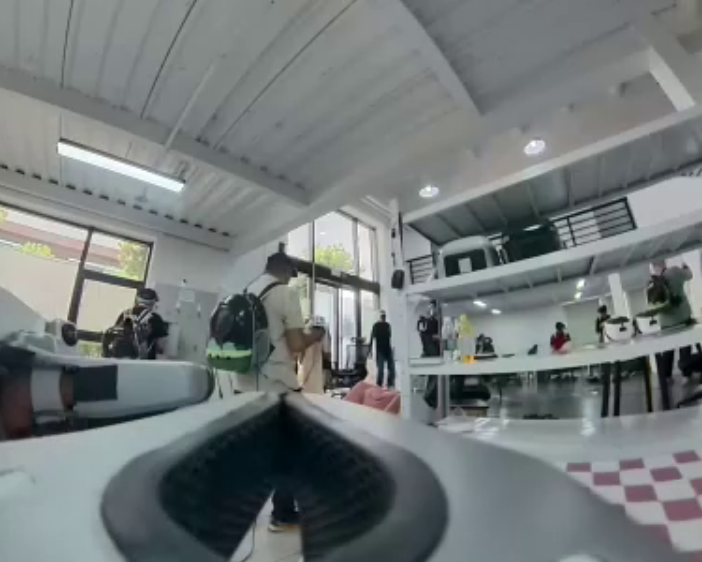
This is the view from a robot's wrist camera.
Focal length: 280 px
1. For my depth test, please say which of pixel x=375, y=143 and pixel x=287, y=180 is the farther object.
Pixel x=287, y=180.
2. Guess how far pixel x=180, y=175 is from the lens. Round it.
2.7 m.
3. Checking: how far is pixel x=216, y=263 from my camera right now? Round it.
4.3 m.
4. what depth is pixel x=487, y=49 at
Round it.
1.6 m.
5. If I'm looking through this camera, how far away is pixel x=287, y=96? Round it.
1.9 m.
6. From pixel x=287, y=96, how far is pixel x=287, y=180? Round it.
1.2 m.
